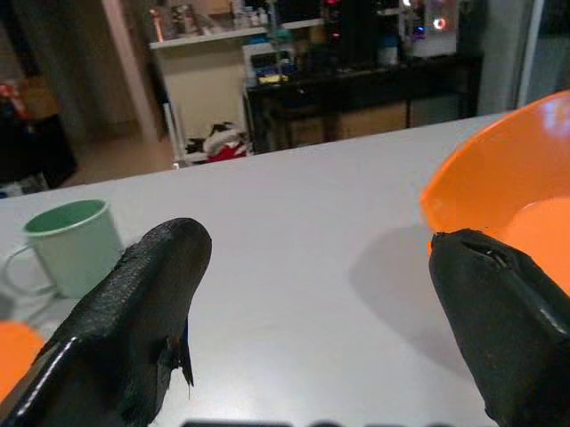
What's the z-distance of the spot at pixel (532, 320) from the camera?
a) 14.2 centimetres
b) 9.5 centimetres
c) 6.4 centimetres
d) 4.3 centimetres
c
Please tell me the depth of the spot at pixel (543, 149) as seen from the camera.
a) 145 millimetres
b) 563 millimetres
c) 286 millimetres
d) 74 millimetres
c
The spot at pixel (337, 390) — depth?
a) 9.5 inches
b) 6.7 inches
a
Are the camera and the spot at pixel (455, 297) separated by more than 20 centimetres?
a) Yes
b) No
b
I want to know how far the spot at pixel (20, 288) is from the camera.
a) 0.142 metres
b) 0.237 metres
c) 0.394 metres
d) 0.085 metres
c
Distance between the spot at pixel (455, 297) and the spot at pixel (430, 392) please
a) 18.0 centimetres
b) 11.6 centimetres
a
